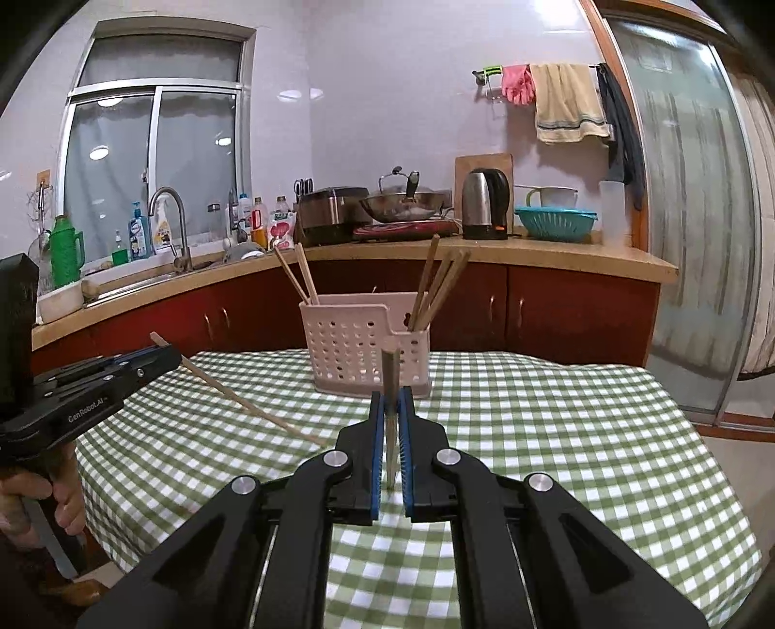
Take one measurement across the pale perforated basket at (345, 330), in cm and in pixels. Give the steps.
True span ≈ 15.5 cm
Edges: (363, 294), (366, 396)
Apparent span = √((366 - 363)² + (396 - 294)²) = 102 px
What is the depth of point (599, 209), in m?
0.859
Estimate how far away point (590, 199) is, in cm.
86.9
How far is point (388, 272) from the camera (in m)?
0.847
